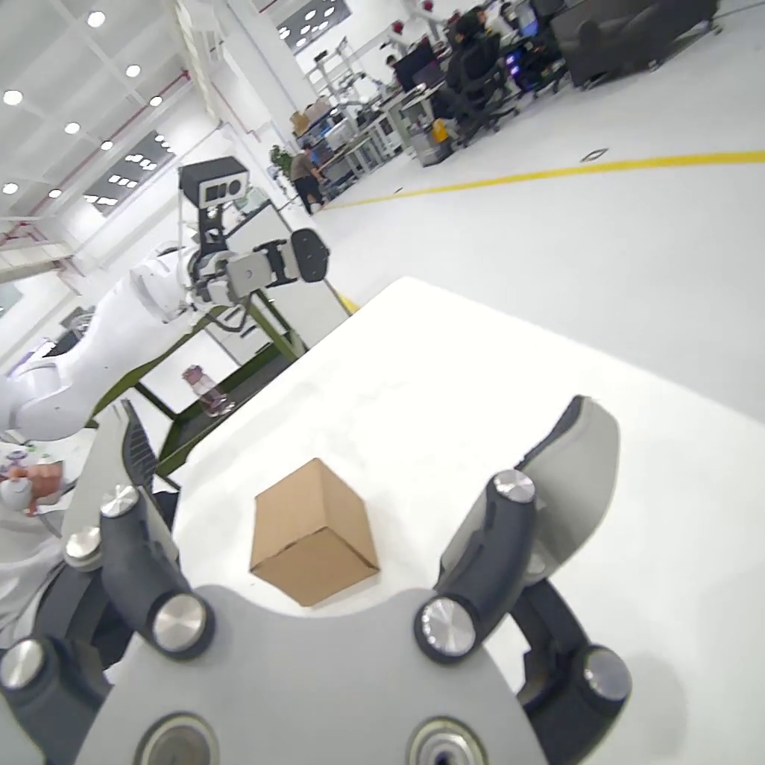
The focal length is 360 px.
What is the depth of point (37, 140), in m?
4.690
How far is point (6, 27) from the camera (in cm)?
310.8
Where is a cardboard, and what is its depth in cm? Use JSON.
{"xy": [312, 526], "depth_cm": 28.2}
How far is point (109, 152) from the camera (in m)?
5.670
